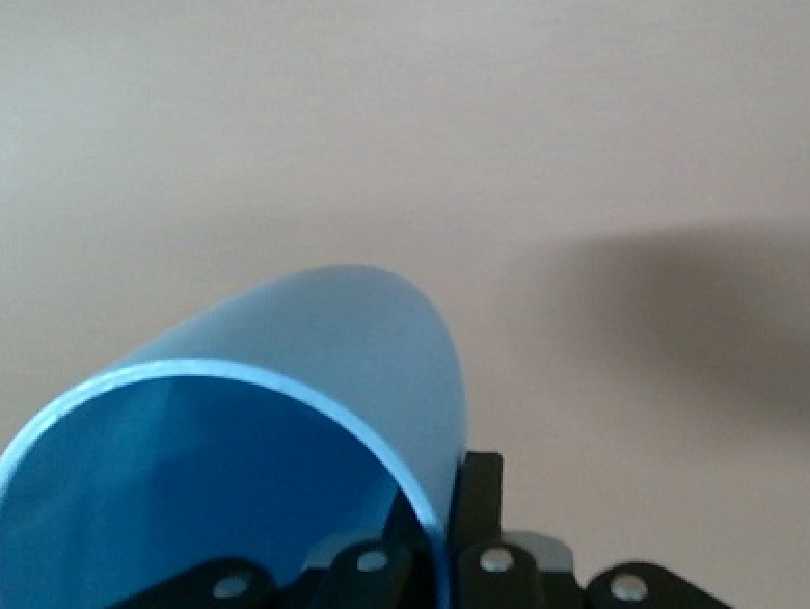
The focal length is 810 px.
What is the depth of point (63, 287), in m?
0.447
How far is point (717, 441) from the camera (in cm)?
31.9
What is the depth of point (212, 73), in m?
0.380
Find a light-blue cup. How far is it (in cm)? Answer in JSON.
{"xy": [264, 433], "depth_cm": 19.4}
